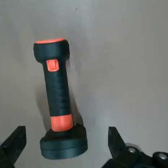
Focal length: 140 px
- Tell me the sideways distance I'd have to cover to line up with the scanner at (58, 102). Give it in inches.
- 0.6 inches left
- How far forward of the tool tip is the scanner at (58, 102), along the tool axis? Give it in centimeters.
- around 4.0 centimeters
